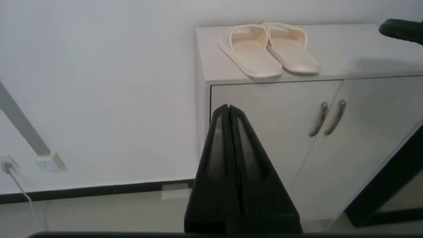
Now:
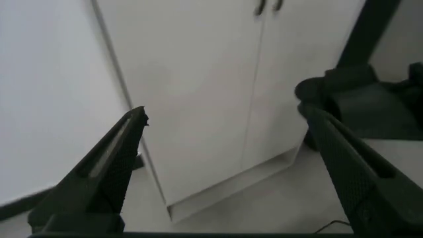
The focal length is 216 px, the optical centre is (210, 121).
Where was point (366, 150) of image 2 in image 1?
on the gripper
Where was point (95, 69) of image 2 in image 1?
[194, 116]
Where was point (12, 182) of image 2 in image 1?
[119, 168]
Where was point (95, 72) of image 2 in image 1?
[193, 118]
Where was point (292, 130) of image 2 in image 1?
[327, 203]
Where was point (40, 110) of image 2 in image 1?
[153, 133]
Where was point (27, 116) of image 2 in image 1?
[144, 134]
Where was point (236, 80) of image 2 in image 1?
[289, 166]
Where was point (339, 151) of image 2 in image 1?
on the gripper
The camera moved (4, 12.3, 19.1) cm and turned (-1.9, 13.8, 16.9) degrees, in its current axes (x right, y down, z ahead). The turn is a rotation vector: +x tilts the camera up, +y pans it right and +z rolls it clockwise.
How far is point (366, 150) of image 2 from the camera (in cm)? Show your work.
In image 1: it moves with the camera, so can't triangulate
Estimated depth: about 9.0 cm
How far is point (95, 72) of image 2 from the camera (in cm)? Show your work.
In image 1: (193, 118)
Lens distortion: small
Without the rotation = (193, 118) rotated by (1.9, -13.8, -16.9) degrees = (138, 124)
Disparity in y = 124 - 72 = 52 px
Pixels from centre = 124 - 121 = 3 px
Depth = (focal length * move down - pixels from centre * move ahead) / disparity = (216 * 12.3 - 3 * 19.1) / 52 = (2656.8 - 57.3) / 52 = 2599.5 / 52 = 50.0 cm
